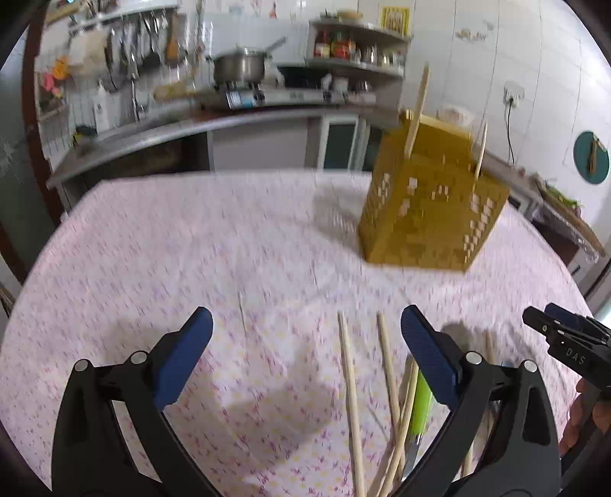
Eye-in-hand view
Who's closer to the camera, the yellow basket seen at x=428, y=207 or the spot at x=432, y=99? yellow basket seen at x=428, y=207
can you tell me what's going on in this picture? it's a kitchen seen from above a table with a floral cloth, with a yellow basket and some chopsticks on it, black gripper fingers in the foreground, and a counter with a pot behind.
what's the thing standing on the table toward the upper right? it's a yellow plastic basket with holes in its sides.
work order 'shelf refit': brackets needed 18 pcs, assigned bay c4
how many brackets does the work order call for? it calls for 18 pcs.
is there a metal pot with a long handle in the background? yes, there's a silver pot with a long handle on the stove at the back.
From where this photo was taken, how far away is the tablecloth seen at x=191, y=249? (Unit: m) Leave out the unit. 0.244
What's the camera's distance to the spot at x=180, y=270? (Unit: m) Leave out the unit. 0.219
